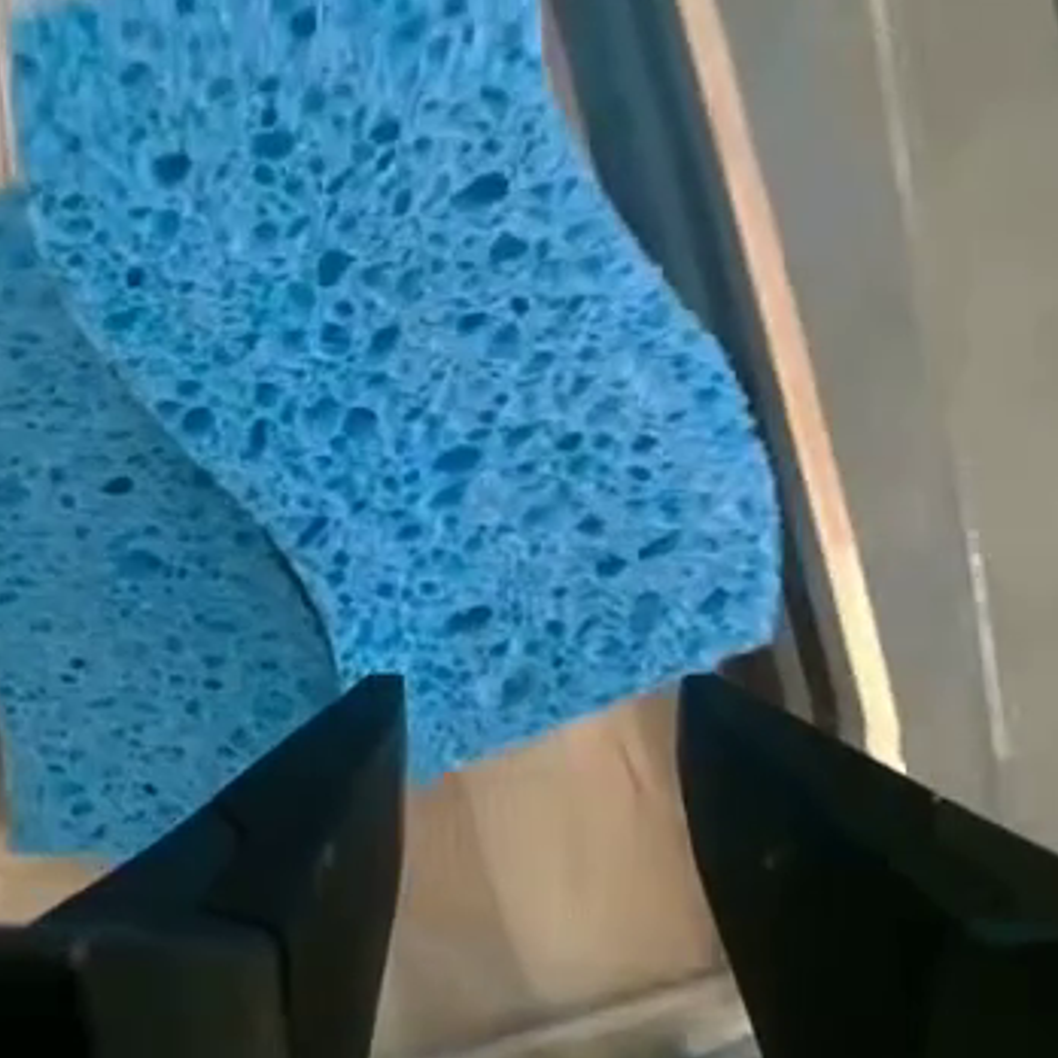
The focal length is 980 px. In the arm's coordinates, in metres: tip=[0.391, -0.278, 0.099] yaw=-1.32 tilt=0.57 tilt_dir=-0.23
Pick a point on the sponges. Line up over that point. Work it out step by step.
Sponges: at (387, 393)
Spot straight below the gripper: (508, 701)
Offset right in the picture: about -0.017 m
Offset up in the picture: about 0.037 m
Picture right, in the arm's axes = (cos(yaw), sin(yaw)) = (cos(-1.32), sin(-1.32)) = (0.248, -0.969)
Picture up, in the arm's axes = (-sin(yaw), cos(yaw)) = (0.969, 0.248)
Move = offset right * picture right + offset up * picture up = -0.017 * (0.248, -0.969) + 0.037 * (0.969, 0.248) = (0.032, 0.026) m
Target = tip + move = (0.391, -0.278) + (0.032, 0.026) = (0.423, -0.252) m
Distance to move = sqrt(0.032^2 + 0.026^2) = 0.041 m
Lined up already (within 0.02 m)? 0.041 >= 0.02, so no
